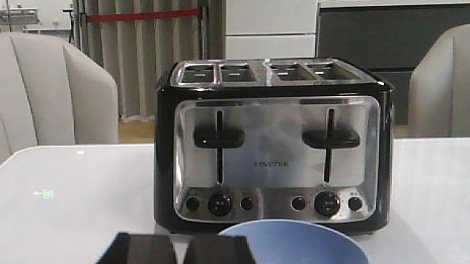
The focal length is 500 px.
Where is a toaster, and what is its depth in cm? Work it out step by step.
Position in the image: (263, 139)
Edge pixels: (155, 145), (391, 146)
Span in pixels = sqrt((391 - 155)^2 + (146 - 145)^2) = 236 px
Real span: about 24.8 cm
Depth = focal length * real span / span in pixels = 500 * 24.8 / 236 = 52.5 cm
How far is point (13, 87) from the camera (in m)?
1.520
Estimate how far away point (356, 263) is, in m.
0.425
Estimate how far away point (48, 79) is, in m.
1.591
